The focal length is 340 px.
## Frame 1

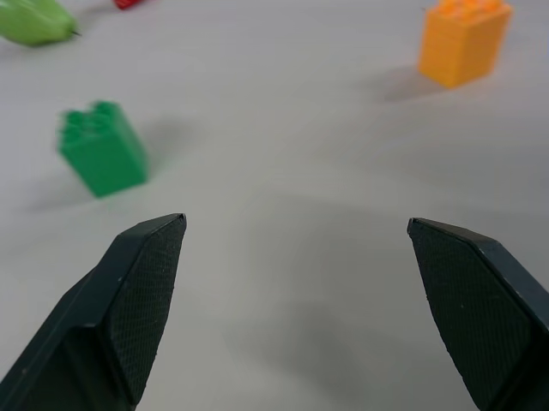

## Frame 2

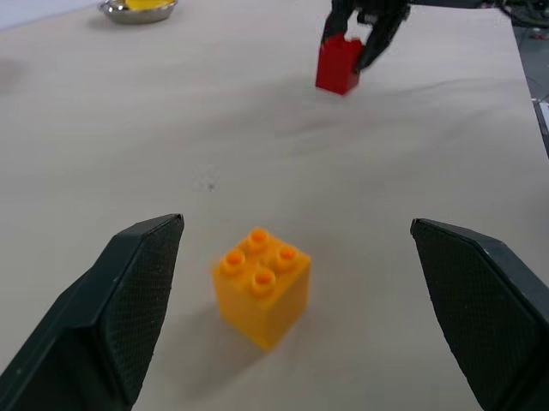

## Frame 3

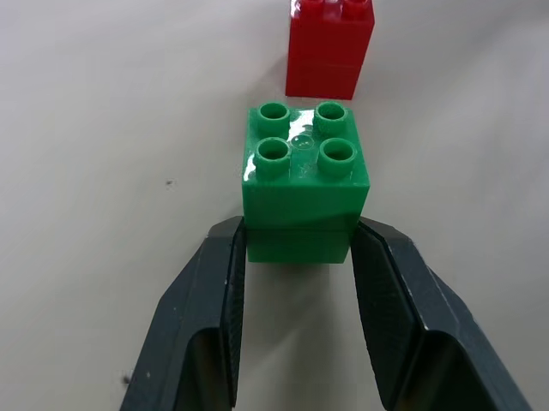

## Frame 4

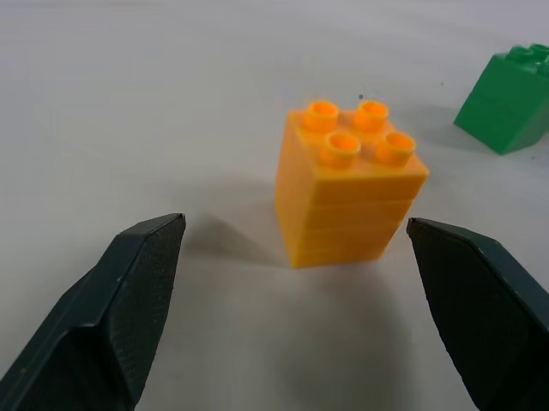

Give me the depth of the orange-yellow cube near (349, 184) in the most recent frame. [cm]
8.9 cm
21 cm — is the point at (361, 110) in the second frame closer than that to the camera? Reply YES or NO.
NO
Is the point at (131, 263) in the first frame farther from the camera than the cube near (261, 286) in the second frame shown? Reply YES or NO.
NO
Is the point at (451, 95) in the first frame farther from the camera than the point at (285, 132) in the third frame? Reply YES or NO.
YES
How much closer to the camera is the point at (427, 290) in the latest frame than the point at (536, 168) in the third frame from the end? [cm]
16.3 cm
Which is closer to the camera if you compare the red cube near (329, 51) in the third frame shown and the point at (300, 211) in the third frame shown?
The point at (300, 211) in the third frame shown
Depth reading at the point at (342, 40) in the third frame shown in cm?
14.3 cm
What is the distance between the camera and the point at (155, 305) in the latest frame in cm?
7.4 cm
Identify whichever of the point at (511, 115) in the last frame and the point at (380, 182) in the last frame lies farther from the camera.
The point at (511, 115) in the last frame
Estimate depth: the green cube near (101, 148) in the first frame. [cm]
19.2 cm
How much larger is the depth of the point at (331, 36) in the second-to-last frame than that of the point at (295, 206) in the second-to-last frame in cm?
5.1 cm
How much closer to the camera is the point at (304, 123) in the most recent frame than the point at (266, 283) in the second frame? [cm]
4.0 cm
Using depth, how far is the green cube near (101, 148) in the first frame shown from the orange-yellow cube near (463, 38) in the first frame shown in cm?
22.8 cm
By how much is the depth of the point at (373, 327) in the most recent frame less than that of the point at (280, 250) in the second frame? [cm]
5.2 cm
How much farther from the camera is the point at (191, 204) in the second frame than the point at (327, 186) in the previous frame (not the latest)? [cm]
15.0 cm
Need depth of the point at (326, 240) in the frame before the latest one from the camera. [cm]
10.2 cm
